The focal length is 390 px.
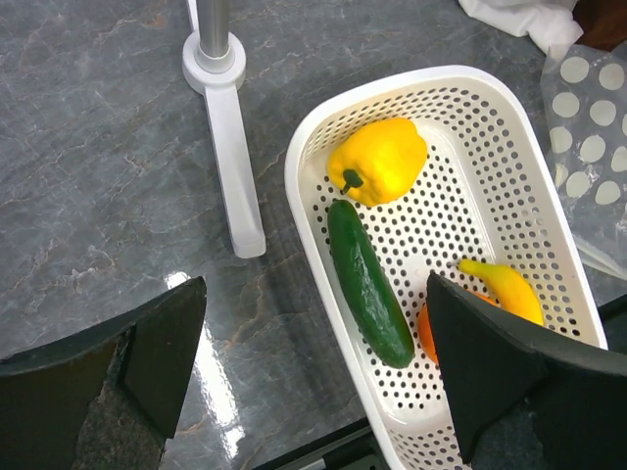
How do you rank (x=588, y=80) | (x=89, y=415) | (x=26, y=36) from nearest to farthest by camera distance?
1. (x=89, y=415)
2. (x=26, y=36)
3. (x=588, y=80)

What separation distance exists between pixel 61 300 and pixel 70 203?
8.6 centimetres

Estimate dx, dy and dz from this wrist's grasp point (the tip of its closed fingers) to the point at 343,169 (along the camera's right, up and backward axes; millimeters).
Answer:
(24, 80, -204)

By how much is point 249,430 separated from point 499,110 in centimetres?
38.7

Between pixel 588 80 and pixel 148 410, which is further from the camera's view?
pixel 588 80

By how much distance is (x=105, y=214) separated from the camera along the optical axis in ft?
1.130

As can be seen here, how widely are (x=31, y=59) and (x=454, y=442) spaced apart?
527 mm

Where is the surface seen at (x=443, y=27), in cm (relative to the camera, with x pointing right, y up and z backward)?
(14.3, 24.0, -43.8)

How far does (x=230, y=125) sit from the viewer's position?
354mm

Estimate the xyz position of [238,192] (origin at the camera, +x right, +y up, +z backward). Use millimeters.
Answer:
(-74, 41, -353)

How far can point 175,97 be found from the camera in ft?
1.195

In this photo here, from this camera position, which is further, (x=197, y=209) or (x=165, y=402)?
(x=197, y=209)

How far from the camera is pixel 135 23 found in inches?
14.14

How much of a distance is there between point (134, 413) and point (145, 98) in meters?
0.338

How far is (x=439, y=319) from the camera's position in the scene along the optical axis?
132 millimetres

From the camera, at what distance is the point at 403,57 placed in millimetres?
424

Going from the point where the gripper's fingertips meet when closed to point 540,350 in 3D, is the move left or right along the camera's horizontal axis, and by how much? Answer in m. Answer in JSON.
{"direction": "right", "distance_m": 0.047}

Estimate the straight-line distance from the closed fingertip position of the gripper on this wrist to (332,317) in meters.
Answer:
0.156

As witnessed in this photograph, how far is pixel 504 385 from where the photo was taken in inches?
3.39

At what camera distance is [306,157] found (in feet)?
1.142

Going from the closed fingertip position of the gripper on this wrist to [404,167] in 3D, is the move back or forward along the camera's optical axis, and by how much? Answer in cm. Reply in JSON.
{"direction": "forward", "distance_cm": 19.3}

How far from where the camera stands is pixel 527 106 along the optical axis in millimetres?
459

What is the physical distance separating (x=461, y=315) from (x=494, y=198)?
0.339m

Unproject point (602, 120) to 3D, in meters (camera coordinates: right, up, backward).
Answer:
(0.318, 0.130, -0.427)

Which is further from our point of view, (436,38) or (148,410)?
(436,38)

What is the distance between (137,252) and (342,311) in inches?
7.91

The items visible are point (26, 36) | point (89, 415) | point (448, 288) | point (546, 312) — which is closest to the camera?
point (89, 415)
